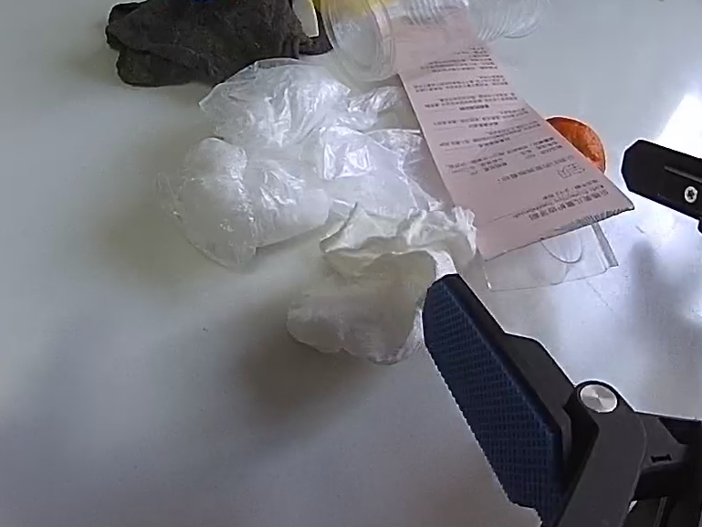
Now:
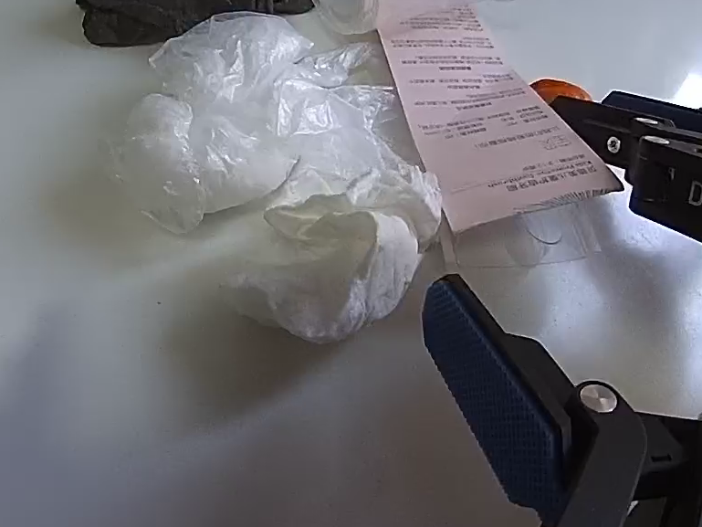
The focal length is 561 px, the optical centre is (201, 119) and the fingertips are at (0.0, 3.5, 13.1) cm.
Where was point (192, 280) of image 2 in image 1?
[244, 310]
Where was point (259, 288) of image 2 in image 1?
[328, 320]
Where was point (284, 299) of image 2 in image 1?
[351, 329]
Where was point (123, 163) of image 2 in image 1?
[182, 201]
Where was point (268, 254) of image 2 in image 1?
[322, 287]
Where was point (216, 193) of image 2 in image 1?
[267, 229]
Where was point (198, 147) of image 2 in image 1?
[252, 188]
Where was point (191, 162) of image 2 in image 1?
[246, 201]
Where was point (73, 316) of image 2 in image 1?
[110, 338]
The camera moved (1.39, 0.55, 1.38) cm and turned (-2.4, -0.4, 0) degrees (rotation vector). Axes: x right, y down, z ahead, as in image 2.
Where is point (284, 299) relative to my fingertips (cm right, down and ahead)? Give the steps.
Match in image 1: (351, 329)
Lens distortion: too large to triangulate
Depth ~ 12.9 cm
Right of the camera ~ 2.0 cm
Down from the camera ~ 4.3 cm
From the fingertips = (right, down, depth) - fingertips = (2.0, 4.3, 12.9) - (0.0, 3.5, 13.1) = (2.0, 0.8, -0.2) cm
Between the fingers? maybe
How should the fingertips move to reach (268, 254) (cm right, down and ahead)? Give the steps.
Match in image 1: (322, 287)
Lens distortion: too large to triangulate
Depth ~ 15.8 cm
Right of the camera = (x - centre x) * depth / focal length = (268 - 201) * 15.8 / 561 = 1.9 cm
Down from the camera = (y - centre y) * depth / focal length = (254 - 119) * 15.8 / 561 = 3.8 cm
From the fingertips = (right, down, depth) - fingertips = (1.9, 3.8, 15.8) - (0.0, 3.5, 13.1) = (1.9, 0.3, 2.7) cm
Between the fingers? no
